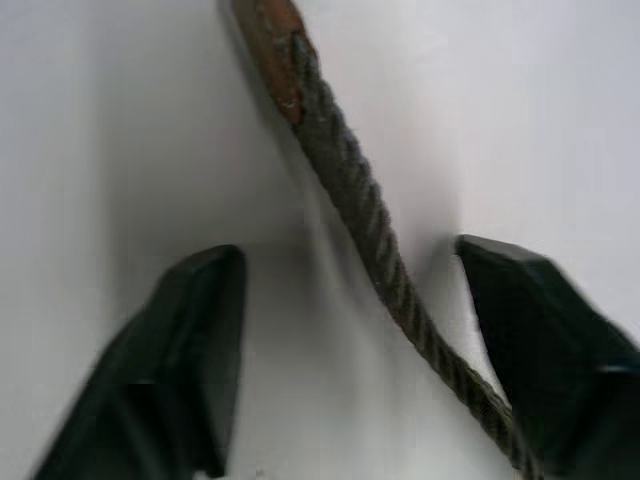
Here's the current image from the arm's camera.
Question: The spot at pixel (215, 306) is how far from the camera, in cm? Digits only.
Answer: 6.9

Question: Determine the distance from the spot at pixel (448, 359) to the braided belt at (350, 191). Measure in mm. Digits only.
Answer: 47

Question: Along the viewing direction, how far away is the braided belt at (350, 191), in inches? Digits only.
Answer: 3.2

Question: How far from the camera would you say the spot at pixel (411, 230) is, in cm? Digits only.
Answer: 10.0

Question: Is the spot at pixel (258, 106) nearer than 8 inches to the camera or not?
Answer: yes

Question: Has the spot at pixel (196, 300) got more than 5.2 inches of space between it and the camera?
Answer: no

